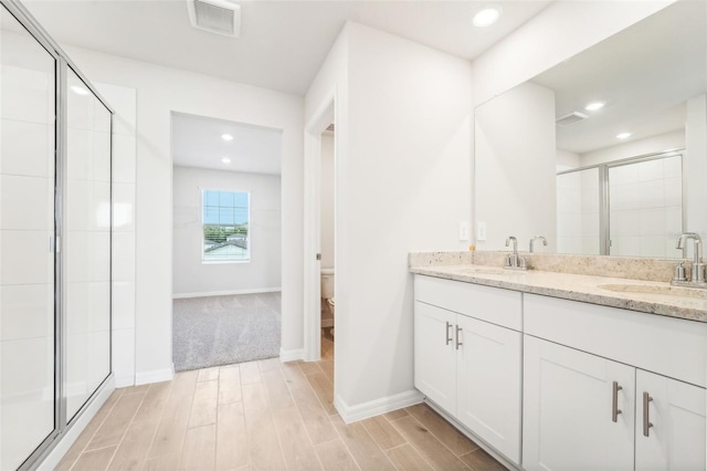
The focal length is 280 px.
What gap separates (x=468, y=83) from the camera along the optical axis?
2.18 meters

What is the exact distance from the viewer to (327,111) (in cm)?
219

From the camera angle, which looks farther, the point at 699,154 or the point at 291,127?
the point at 291,127

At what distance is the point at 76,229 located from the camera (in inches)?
66.7

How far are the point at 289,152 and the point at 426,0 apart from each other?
157cm

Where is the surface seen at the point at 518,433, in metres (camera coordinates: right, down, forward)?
(0.71, 0.85, 1.23)

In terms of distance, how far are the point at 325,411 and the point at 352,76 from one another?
2.11 meters

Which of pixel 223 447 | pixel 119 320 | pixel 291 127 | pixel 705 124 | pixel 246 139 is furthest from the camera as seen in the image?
pixel 246 139

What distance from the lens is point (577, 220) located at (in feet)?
5.35

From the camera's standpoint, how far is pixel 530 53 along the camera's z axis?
1774 mm

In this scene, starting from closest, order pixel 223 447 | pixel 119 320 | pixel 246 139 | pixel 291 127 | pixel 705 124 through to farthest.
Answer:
pixel 705 124, pixel 223 447, pixel 119 320, pixel 291 127, pixel 246 139

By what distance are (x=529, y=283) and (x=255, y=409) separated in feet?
5.80

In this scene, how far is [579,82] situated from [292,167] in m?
2.16

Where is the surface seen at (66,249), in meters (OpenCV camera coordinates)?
(-1.60, 0.08, 1.59)

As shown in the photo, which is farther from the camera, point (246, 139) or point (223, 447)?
point (246, 139)

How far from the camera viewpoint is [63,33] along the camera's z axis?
1919 millimetres

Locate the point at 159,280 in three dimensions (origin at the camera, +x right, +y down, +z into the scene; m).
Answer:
(-1.53, 0.35, 2.24)

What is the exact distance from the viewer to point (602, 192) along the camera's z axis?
153 cm

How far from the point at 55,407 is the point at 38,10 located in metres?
2.27

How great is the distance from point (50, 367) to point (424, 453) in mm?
1937

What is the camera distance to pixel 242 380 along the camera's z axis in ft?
7.29

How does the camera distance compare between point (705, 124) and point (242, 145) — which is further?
point (242, 145)

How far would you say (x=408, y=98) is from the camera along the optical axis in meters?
1.92
